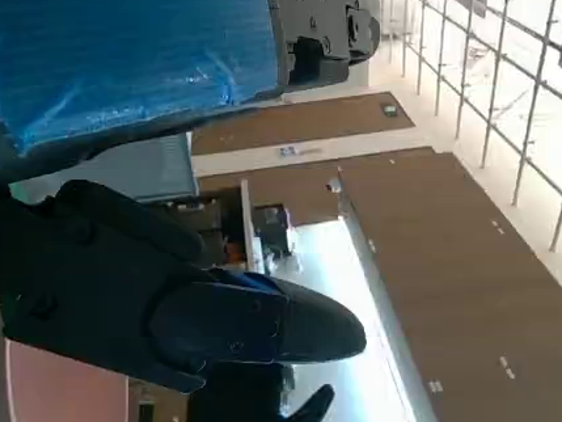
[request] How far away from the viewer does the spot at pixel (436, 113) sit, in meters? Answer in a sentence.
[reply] Along the camera's viewing axis, the spot at pixel (436, 113) is 4.630 meters out.
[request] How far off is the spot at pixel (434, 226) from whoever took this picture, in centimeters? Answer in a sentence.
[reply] The z-distance from the camera to the spot at pixel (434, 226) is 315.8 centimeters.
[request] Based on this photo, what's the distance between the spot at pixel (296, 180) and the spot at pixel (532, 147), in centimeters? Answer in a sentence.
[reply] Taking depth into account, the spot at pixel (296, 180) and the spot at pixel (532, 147) are 170.7 centimeters apart.
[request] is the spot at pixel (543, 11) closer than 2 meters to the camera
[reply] no
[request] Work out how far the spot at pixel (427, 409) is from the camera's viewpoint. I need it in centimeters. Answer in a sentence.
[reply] The camera sees the spot at pixel (427, 409) at a depth of 223.2 centimeters.
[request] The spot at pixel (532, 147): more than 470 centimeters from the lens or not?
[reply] no
